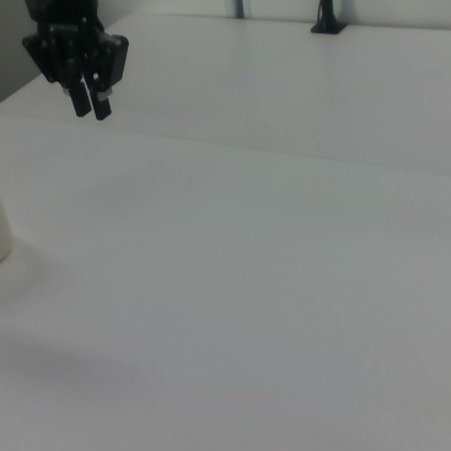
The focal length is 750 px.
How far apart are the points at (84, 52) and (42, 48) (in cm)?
6.9
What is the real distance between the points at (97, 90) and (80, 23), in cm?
7.8
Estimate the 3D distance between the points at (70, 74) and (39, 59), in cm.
3.8
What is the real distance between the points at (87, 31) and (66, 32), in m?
0.030
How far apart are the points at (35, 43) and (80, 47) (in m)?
0.073
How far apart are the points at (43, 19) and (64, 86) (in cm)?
9.8
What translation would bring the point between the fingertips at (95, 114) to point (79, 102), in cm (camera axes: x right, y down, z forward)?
-1.8, -1.4, -0.6
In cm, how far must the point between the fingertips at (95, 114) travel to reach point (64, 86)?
4.9
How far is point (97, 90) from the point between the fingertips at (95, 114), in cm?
4.9
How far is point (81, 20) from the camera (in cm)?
79.4
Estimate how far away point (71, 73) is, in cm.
86.8
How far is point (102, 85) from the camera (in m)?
0.825
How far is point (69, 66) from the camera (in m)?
0.847
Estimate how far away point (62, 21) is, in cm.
77.9
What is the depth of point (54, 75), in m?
0.860
